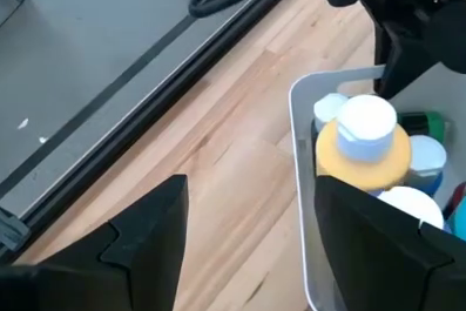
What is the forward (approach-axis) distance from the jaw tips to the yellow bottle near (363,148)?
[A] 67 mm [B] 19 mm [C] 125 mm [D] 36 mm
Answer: [A]
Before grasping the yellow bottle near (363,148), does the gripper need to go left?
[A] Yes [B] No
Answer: [B]
